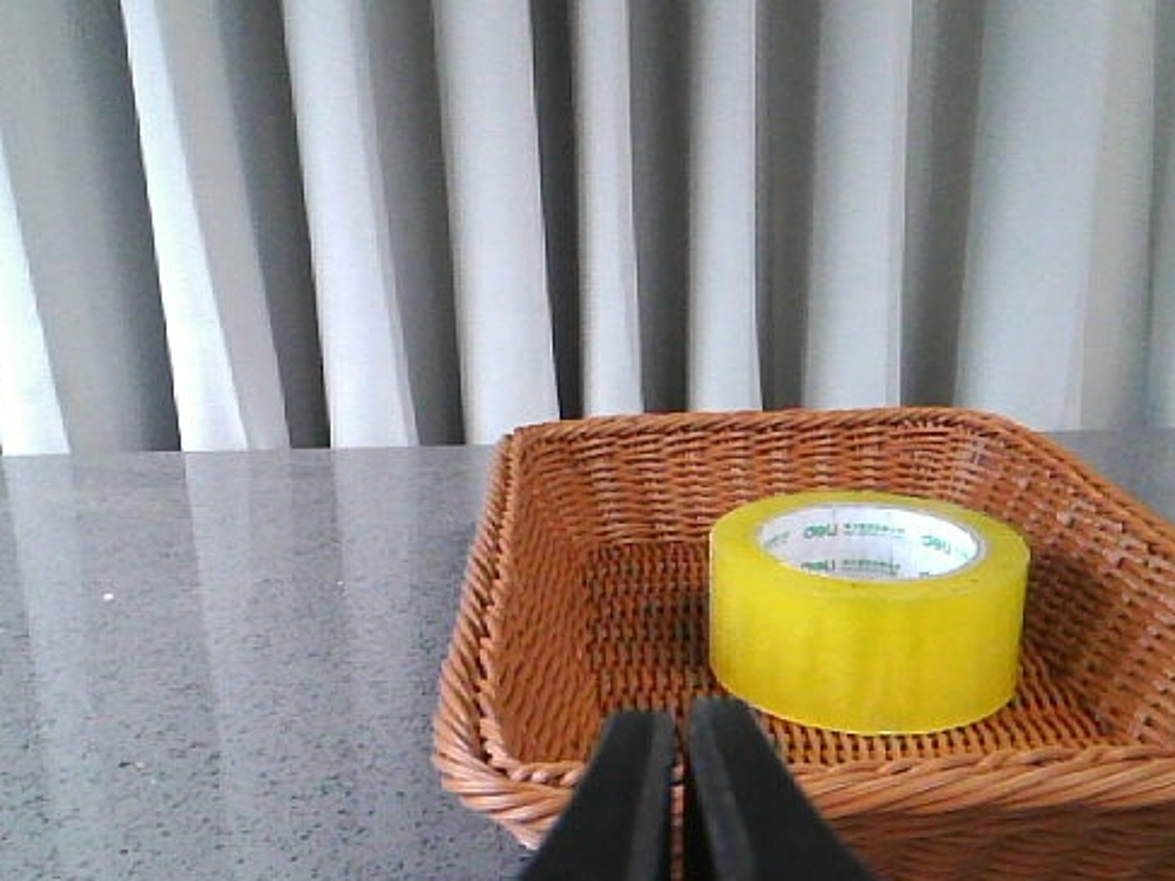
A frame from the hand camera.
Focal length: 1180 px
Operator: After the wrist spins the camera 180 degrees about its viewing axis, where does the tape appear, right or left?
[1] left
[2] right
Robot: 1
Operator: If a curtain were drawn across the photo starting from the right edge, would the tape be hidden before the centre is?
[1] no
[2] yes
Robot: 2
